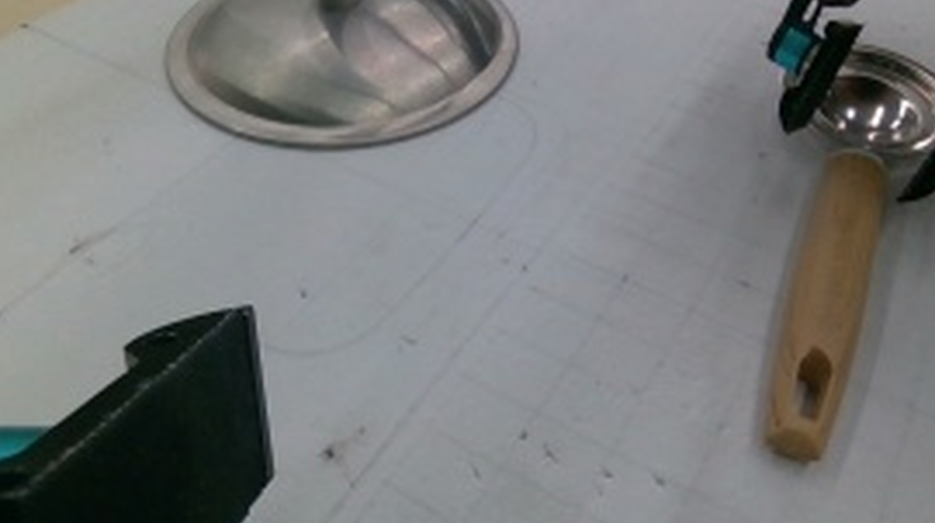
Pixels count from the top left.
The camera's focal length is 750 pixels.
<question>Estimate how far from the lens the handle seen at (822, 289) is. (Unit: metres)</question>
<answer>0.230 m</answer>
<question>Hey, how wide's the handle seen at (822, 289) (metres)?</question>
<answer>0.023 m</answer>
